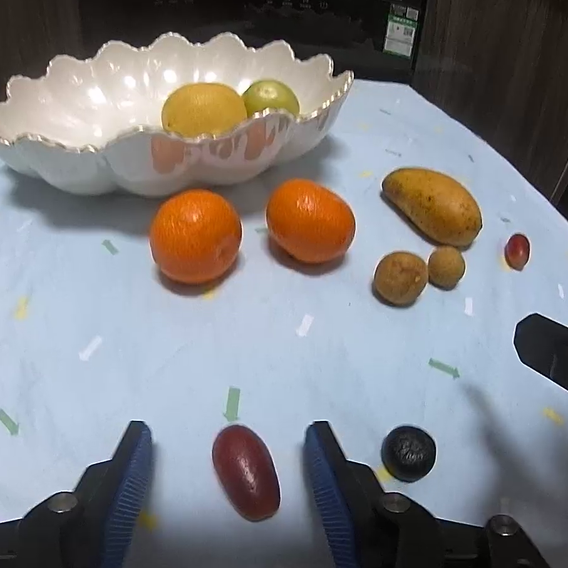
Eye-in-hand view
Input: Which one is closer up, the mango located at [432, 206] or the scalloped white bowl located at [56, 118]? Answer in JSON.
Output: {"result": "mango"}
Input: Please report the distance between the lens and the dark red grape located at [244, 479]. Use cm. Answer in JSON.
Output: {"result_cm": 11.4}
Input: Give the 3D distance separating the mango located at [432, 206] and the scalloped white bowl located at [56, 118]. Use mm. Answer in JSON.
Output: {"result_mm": 305}
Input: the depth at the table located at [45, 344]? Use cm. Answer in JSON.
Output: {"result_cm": 16.2}
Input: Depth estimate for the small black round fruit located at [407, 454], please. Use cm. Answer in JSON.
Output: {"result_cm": 12.3}
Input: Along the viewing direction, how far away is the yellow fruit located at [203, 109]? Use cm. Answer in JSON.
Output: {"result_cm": 21.9}
